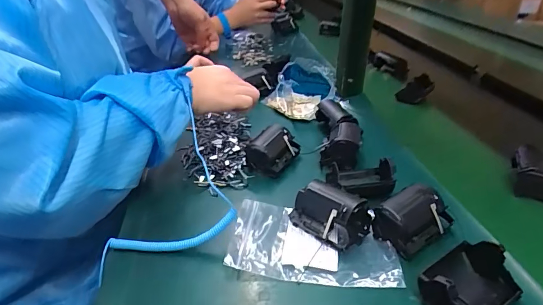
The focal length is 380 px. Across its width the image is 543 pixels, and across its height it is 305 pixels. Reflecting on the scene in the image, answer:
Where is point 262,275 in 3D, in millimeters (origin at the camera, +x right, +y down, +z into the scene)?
(-8, 107, 333)

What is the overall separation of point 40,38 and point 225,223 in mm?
242

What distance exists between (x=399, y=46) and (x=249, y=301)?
3.396ft

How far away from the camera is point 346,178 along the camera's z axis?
0.455 meters

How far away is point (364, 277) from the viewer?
1.076ft

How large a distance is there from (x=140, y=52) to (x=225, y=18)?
0.253 meters

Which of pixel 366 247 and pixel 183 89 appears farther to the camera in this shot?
pixel 183 89

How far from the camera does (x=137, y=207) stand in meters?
0.424

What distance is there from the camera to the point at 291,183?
0.475m

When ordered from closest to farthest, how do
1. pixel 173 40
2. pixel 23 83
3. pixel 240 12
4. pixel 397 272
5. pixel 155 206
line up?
1. pixel 23 83
2. pixel 397 272
3. pixel 155 206
4. pixel 173 40
5. pixel 240 12

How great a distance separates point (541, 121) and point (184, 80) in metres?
0.773

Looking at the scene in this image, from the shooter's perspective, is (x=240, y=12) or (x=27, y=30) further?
(x=240, y=12)

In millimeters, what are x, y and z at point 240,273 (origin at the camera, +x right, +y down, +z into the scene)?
(-27, 107, 335)

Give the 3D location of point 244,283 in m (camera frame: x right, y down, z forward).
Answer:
(-0.024, 0.113, 0.328)

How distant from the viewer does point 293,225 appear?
0.390 metres

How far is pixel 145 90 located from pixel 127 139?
58 millimetres

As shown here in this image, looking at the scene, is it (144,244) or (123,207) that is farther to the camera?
(123,207)

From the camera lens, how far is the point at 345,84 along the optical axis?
66.0 centimetres

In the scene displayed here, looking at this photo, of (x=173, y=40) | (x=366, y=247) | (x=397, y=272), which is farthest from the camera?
(x=173, y=40)

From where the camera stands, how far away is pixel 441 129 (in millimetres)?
651

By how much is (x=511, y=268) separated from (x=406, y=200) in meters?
0.097

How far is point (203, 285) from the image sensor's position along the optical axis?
1.088 ft

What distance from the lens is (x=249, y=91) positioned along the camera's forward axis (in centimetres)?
52.1
